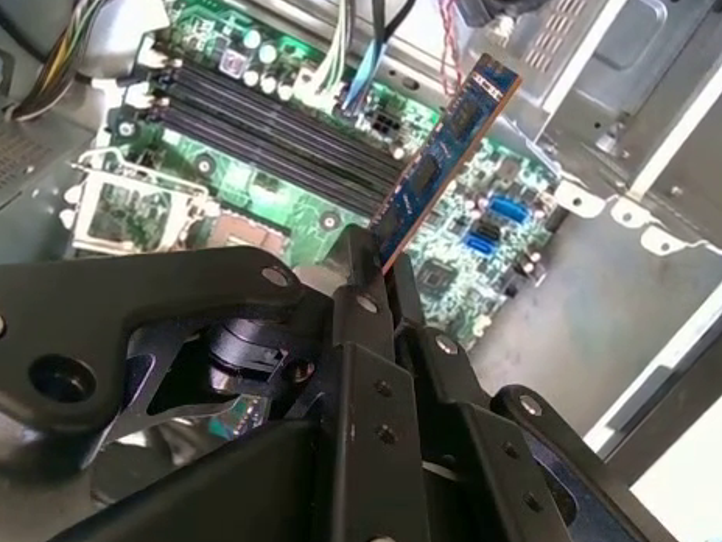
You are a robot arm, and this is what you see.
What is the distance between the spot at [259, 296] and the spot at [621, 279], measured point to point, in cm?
23.3
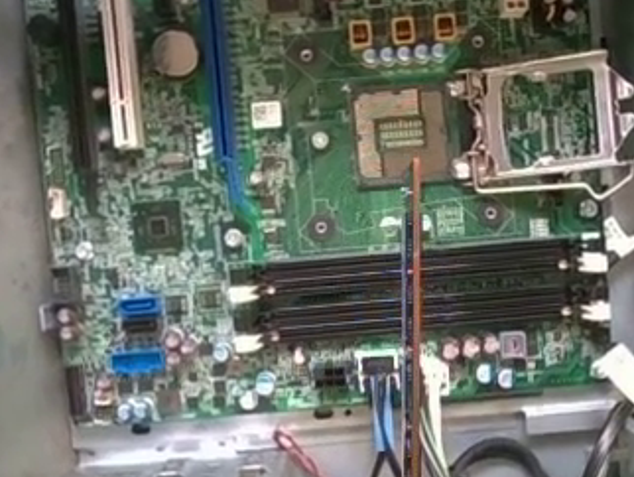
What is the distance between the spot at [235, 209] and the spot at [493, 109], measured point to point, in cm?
12.1
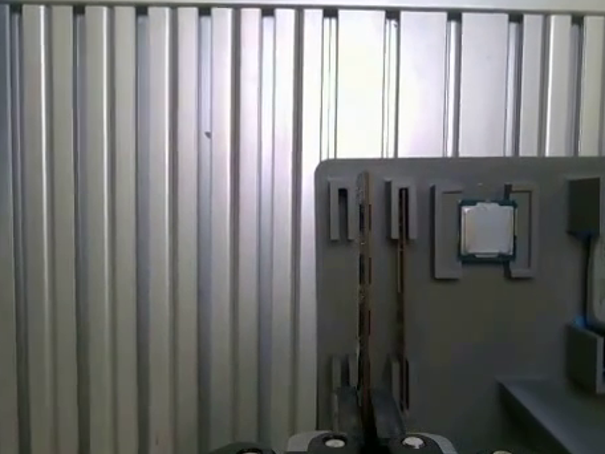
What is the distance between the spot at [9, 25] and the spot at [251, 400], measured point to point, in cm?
28.2
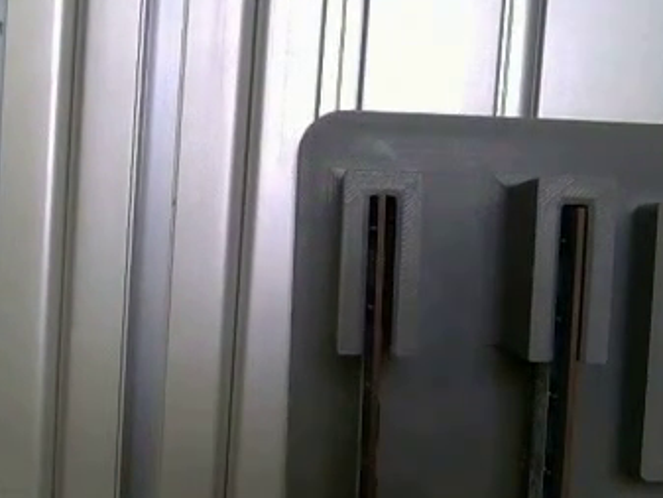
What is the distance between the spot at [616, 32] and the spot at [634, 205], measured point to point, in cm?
3.9
